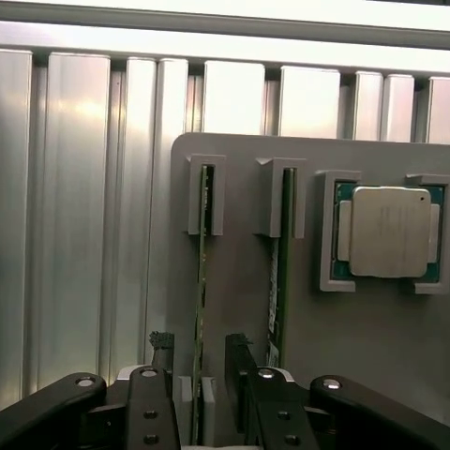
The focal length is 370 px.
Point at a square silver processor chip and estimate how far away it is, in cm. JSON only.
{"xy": [390, 222], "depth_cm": 17.4}
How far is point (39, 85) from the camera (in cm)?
19.1
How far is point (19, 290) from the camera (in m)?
0.190
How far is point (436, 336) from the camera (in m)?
0.191
